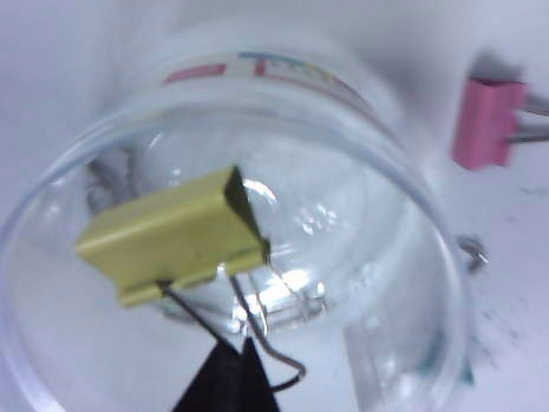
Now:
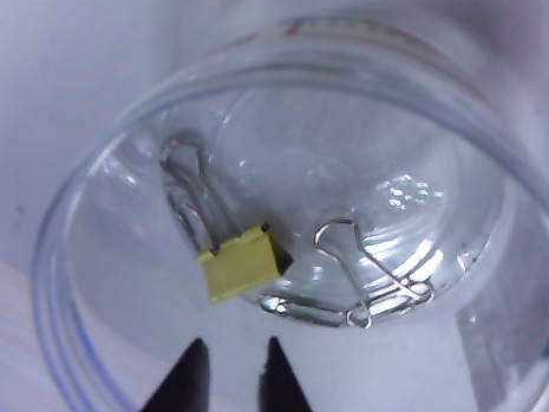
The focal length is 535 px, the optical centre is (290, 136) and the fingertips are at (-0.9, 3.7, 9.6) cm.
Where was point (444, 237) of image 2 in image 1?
[341, 262]
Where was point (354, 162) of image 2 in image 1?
[278, 191]
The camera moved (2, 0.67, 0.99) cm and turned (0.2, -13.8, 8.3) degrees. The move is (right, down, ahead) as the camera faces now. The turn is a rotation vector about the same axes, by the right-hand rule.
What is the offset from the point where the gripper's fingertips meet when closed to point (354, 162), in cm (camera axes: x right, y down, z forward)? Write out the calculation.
Same point in image 1: (278, 191)
Lens distortion: small
Corrected for the turn = (278, 191) rotated by (-0.2, 13.8, -8.3) degrees = (417, 186)
Disparity in x = 417 - 354 = 63 px
Pixels from centre = 417 - 290 = 127 px
Depth = (focal length * move right - pixels from centre * move ahead) / disparity = (535 * 2 - 127 * 0.99) / 63 = (1070 - 125.73) / 63 = 944.27 / 63 = 15.0 cm
Right of the camera = (x - centre x) * depth / focal length = (354 - 290) * 15.0 / 535 = 1.8 cm
Down from the camera = (y - centre y) * depth / focal length = (162 - 136) * 15.0 / 535 = 0.7 cm
Offset = (right, down, depth) - fingertips = (1.8, 0.7, 15.0) - (-0.9, 3.7, 9.6) = (2.7, -3.0, 5.4) cm
Would the fingertips close on that exact spot? no
